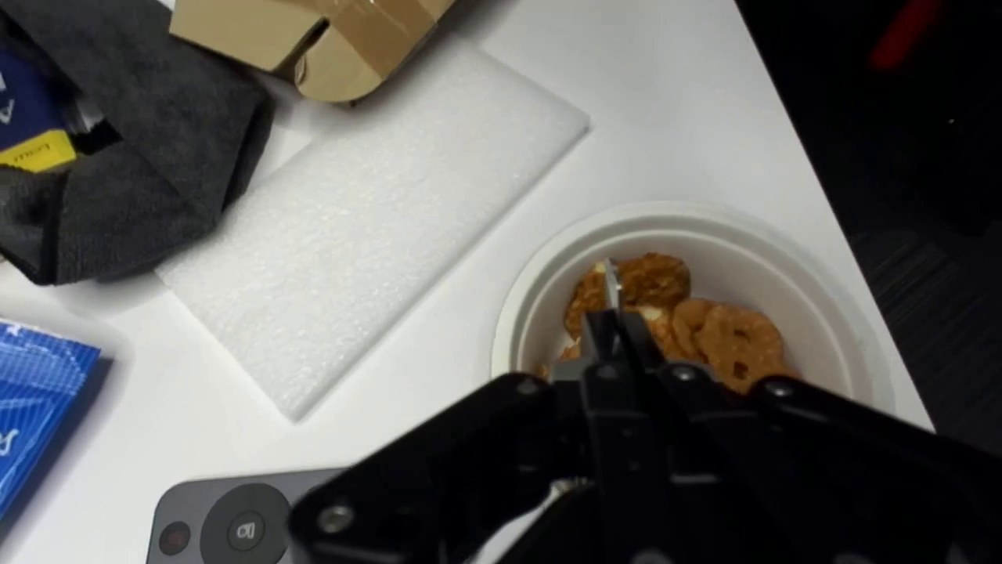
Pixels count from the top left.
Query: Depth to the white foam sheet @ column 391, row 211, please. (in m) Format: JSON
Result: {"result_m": 0.317}
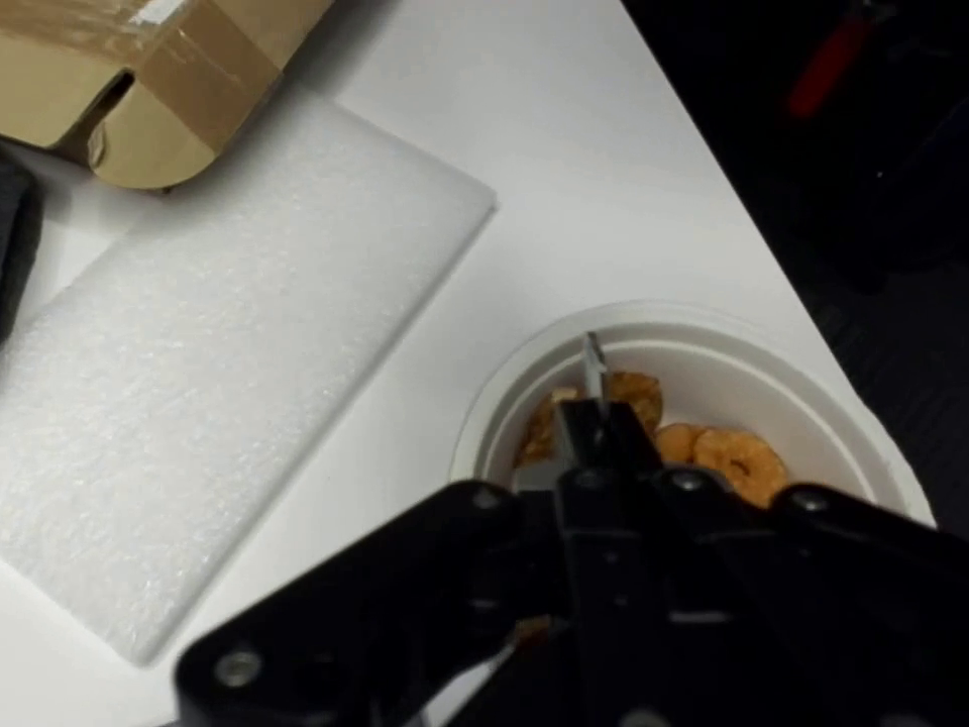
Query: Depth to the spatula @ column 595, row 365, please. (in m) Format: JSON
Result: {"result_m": 0.220}
